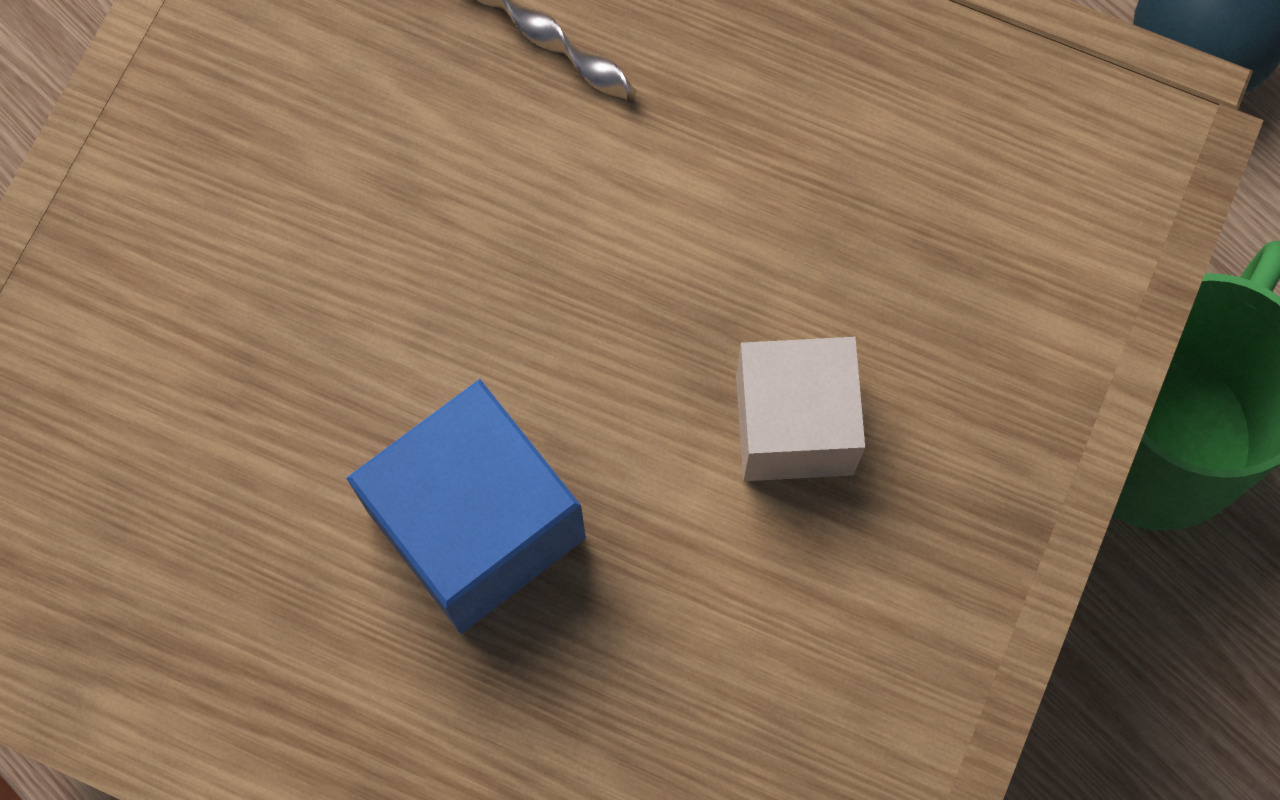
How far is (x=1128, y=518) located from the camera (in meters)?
0.814

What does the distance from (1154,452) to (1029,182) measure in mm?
210

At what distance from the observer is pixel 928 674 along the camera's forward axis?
519 millimetres

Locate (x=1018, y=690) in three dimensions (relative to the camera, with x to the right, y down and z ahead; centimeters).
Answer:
(10.1, 7.7, 51.7)

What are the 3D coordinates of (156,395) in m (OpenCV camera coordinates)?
(-0.135, -0.001, 0.541)

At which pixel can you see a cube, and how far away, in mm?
(799,408), 508 mm

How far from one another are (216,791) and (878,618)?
18.1cm

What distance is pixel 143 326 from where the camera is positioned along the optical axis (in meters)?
0.547

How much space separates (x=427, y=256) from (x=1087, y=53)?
0.202 m

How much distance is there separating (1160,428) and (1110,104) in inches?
11.54

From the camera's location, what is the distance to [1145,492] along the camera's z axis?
775mm

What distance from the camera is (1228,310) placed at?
0.777 meters

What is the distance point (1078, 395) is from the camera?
1.773ft

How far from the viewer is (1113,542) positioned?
32.21 inches

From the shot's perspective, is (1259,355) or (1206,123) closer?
(1206,123)

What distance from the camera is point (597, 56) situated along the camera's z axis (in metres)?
0.564

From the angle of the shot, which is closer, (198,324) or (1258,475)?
(198,324)

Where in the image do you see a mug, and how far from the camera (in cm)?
[1213,405], 83.0 cm

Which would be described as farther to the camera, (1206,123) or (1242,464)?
(1242,464)
